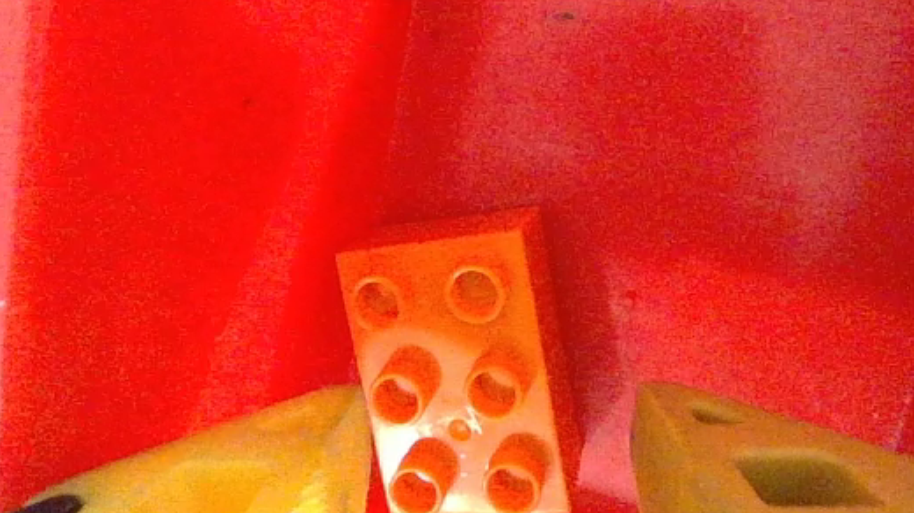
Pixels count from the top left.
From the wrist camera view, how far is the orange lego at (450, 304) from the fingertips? Roughly 20 millimetres.
